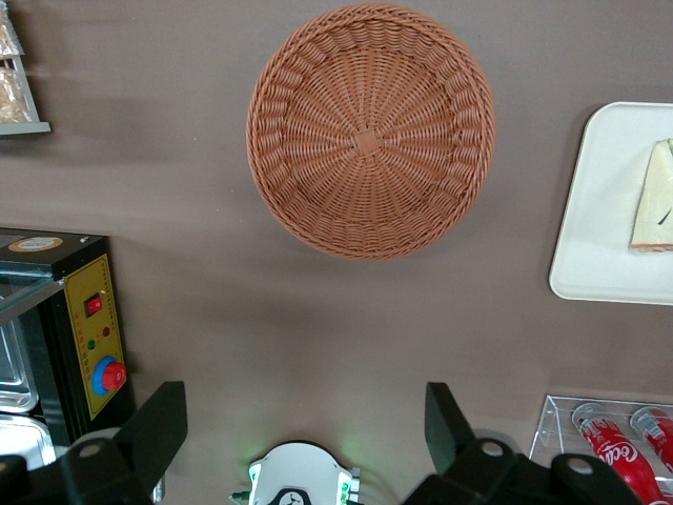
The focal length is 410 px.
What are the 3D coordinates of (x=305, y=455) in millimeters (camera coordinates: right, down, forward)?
(-58, 335, 691)

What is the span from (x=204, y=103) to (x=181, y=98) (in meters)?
0.03

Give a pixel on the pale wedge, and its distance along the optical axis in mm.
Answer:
[654,201], 529 mm

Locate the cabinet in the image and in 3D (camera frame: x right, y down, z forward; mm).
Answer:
(89,337), at (-353, 112, 573)

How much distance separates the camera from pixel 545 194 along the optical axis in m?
0.54

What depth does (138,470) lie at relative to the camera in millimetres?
113

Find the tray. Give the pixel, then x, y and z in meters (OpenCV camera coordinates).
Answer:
(610, 210), at (0.359, -0.062, 0.537)

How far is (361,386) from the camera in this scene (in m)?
0.67

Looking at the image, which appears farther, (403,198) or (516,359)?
(516,359)

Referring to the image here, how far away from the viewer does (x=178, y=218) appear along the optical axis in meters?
0.58

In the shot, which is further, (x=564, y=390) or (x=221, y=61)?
(x=564, y=390)

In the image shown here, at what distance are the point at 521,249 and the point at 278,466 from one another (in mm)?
521

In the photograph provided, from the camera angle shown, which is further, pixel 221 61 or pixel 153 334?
pixel 153 334

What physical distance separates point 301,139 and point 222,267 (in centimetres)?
22.5

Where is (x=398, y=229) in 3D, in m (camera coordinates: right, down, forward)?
(0.077, -0.037, 0.539)

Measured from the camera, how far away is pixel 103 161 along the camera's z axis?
22.15 inches

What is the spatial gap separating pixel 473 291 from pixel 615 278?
19.5cm

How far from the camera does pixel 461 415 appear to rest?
0.12 m

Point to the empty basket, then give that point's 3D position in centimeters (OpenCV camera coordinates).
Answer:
(370, 128), at (4.0, -16.3, 51.6)

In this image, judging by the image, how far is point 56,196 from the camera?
1.920ft

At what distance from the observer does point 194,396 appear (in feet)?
2.30
